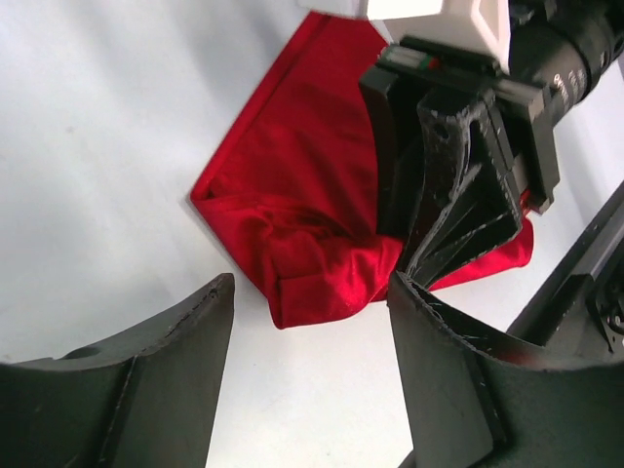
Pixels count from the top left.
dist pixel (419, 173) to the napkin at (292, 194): 0.071 m.
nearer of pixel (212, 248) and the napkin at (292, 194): Pixel (212, 248).
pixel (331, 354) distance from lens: 0.214 m.
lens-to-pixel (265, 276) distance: 0.184 m.
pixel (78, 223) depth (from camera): 0.157 m.
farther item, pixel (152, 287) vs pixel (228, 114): Pixel (228, 114).
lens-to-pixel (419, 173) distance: 0.183 m.
